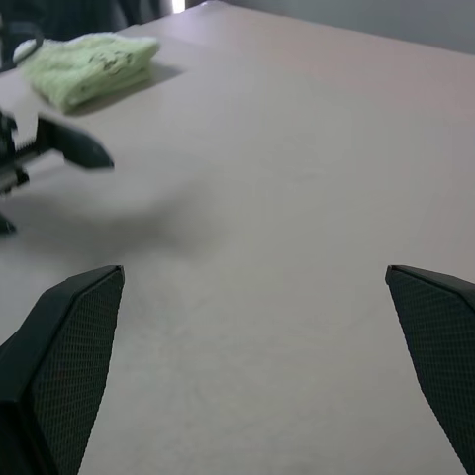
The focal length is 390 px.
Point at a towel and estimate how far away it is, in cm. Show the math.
Position in the image: (75, 71)
Endpoints: (32, 85), (150, 37)
Apparent span = √((150 - 32)² + (85 - 37)²) = 127 px
Actual span ≈ 17.3 cm
Distance = focal length · actual span / apparent span = 390 · 17.3 / 127 = 53.1 cm
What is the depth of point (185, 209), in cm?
33.0
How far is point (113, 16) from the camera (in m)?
0.82
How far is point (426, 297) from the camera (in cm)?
8.5
